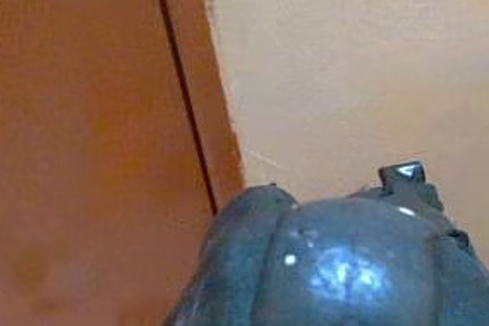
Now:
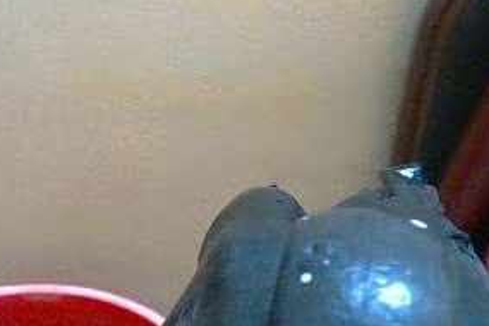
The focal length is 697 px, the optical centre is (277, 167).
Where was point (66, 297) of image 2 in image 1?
hidden
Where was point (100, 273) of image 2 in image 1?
hidden
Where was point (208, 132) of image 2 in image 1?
[484, 132]
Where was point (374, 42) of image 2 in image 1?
out of view
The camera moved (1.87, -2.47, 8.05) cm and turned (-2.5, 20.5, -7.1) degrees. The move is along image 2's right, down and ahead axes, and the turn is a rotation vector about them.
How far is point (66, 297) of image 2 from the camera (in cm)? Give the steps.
In image 1: hidden, so can't triangulate
Depth by eye ≈ 64.2 cm
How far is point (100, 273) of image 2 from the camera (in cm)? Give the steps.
In image 1: hidden, so can't triangulate
Depth by eye ≈ 73.2 cm
